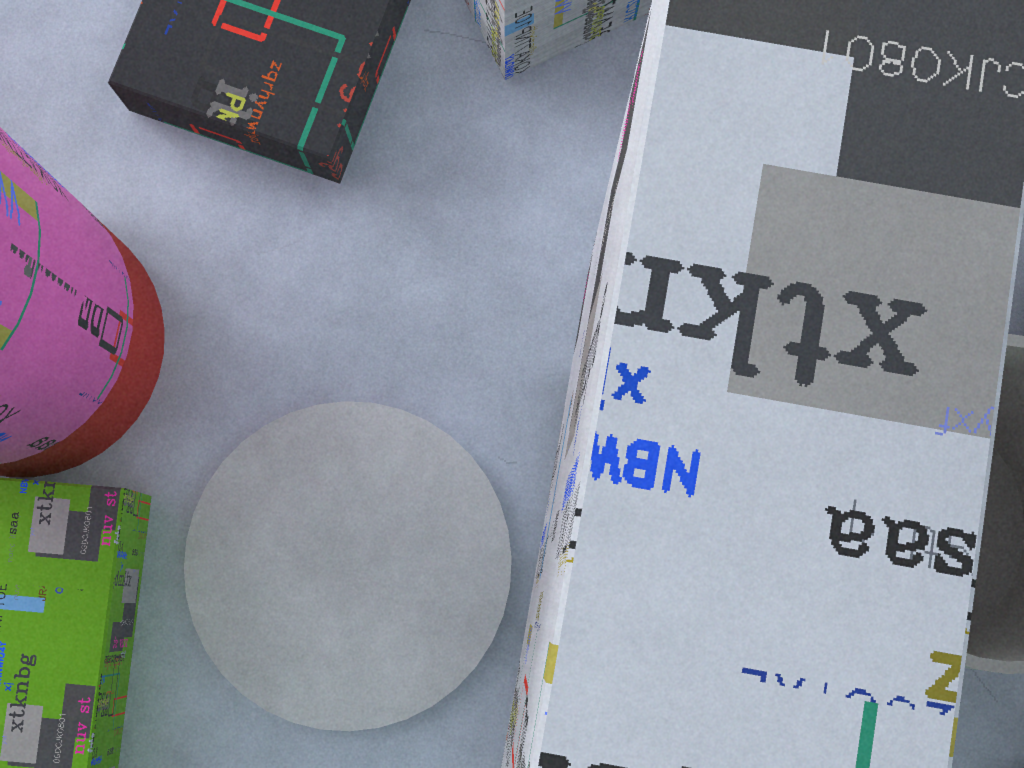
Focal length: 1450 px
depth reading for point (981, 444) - 192 millimetres
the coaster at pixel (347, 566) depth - 454 millimetres
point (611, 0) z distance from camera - 458 millimetres
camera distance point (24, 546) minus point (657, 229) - 229 millimetres
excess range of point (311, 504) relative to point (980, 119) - 258 millimetres
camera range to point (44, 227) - 348 millimetres
